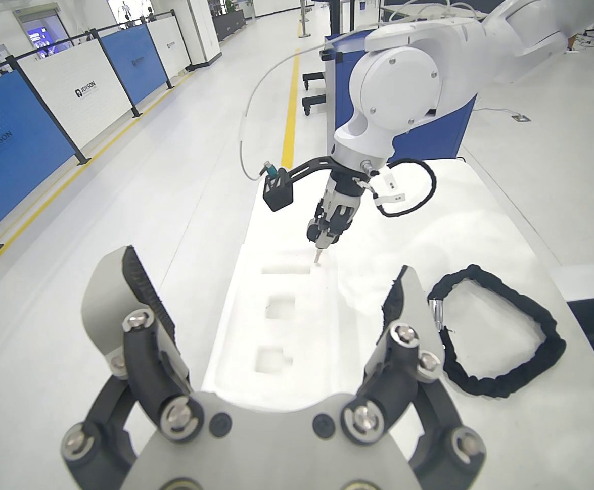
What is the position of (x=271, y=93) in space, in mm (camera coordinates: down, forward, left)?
(-2048, 3277, 347)

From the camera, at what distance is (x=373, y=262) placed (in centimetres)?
51.0

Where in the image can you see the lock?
[551, 333]

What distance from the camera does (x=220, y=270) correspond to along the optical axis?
1312 mm

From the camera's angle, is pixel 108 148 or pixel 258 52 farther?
pixel 258 52

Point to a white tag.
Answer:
(392, 186)

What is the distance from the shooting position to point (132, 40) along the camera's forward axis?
346.9 centimetres

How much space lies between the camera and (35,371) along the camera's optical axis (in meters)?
0.97

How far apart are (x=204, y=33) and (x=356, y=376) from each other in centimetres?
688.1

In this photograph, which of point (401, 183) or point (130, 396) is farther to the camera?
point (401, 183)

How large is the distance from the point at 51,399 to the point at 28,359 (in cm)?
33.9

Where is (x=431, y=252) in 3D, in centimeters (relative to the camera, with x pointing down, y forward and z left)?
(1.5, 51.1, -27.3)

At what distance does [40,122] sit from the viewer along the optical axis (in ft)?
7.11

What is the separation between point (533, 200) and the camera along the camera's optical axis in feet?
4.75

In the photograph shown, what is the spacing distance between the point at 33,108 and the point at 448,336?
3.71 metres

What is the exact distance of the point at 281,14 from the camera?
20.598 feet

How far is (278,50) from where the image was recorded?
4983mm

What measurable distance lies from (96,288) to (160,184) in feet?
7.70

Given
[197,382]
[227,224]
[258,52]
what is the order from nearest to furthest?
[197,382], [227,224], [258,52]
